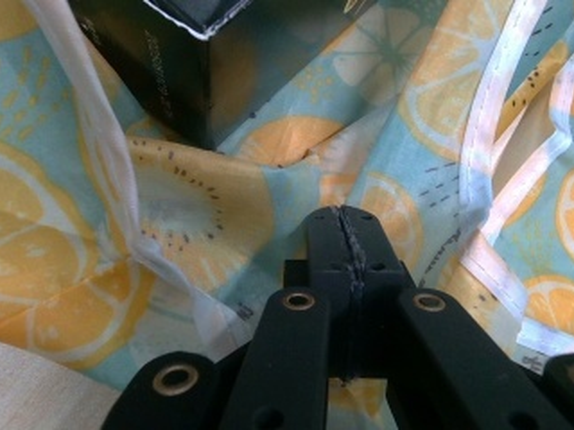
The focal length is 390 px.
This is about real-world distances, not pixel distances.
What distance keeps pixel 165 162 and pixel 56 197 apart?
0.084ft

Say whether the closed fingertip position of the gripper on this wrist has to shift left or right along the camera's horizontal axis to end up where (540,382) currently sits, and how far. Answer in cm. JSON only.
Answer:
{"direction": "right", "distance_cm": 2.2}

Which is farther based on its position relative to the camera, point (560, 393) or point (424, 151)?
point (424, 151)

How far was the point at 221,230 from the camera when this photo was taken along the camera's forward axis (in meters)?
0.097

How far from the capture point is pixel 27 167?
8.8cm

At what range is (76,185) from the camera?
0.089 meters

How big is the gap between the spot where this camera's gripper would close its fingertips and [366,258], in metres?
0.037

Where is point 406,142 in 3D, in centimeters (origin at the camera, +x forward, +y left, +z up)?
(9.7, -3.0, 1.8)

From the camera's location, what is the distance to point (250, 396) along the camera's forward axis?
0.048m

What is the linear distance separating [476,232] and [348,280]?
4.8 cm

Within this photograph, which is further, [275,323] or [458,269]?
[458,269]

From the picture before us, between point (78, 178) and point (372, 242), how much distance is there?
67 millimetres

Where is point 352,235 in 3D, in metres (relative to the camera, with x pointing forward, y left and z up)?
(0.084, -0.014, -0.004)

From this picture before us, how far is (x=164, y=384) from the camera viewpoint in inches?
2.13

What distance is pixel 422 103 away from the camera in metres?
0.098

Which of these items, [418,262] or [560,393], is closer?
[560,393]

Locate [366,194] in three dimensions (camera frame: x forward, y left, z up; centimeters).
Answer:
(9.8, -2.0, 0.5)

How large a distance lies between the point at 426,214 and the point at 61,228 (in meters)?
0.086

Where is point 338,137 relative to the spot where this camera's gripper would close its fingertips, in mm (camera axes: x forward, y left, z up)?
(-4, 0, 30)

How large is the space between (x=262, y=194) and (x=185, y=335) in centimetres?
3.7

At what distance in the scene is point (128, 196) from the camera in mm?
87

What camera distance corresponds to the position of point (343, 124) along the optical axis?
11.1cm

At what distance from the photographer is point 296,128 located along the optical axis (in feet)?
0.346
